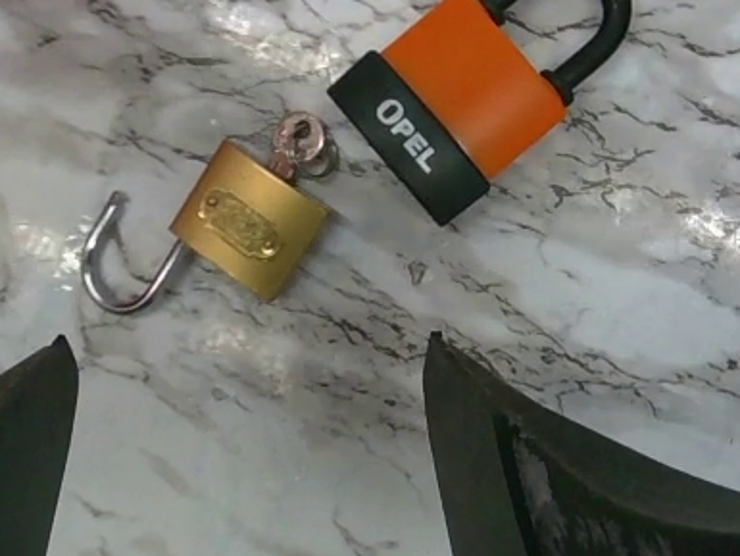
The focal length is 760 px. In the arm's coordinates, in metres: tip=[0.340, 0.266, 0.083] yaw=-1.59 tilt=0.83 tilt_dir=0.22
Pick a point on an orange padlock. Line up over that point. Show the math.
Orange padlock: at (450, 102)
Where the gripper would land: (320, 317)
Gap right in the picture ≈ 0.038 m
Gap up in the picture ≈ 0.056 m
Picture right, in the arm's axes = (cos(yaw), sin(yaw)) = (cos(-1.59), sin(-1.59)) = (-0.019, -1.000)
Picture up, in the arm's axes = (-sin(yaw), cos(yaw)) = (1.000, -0.019)
Move = gap right · picture right + gap up · picture up = 0.038 · (-0.019, -1.000) + 0.056 · (1.000, -0.019) = (0.055, -0.039) m
New position = tip + move = (0.340, 0.266) + (0.055, -0.039) = (0.395, 0.227) m
Length of the move = √(0.055² + (-0.039)²) = 0.067 m
Lined up to begin with (within 0.02 m)? 0.067 ≥ 0.02, so no
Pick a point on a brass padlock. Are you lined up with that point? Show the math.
Brass padlock: at (245, 218)
Where the gripper would land: (320, 317)
Gap right in the picture ≈ -0.018 m
Gap up in the picture ≈ 0.029 m
Picture right, in the arm's axes = (cos(yaw), sin(yaw)) = (cos(-1.59), sin(-1.59)) = (-0.019, -1.000)
Picture up, in the arm's axes = (-sin(yaw), cos(yaw)) = (1.000, -0.019)
Move = gap right · picture right + gap up · picture up = -0.018 · (-0.019, -1.000) + 0.029 · (1.000, -0.019) = (0.029, 0.017) m
New position = tip + move = (0.340, 0.266) + (0.029, 0.017) = (0.369, 0.283) m
Length of the move = √(0.029² + 0.017²) = 0.034 m
Lined up (within 0.02 m)? 0.034 ≥ 0.02, so no
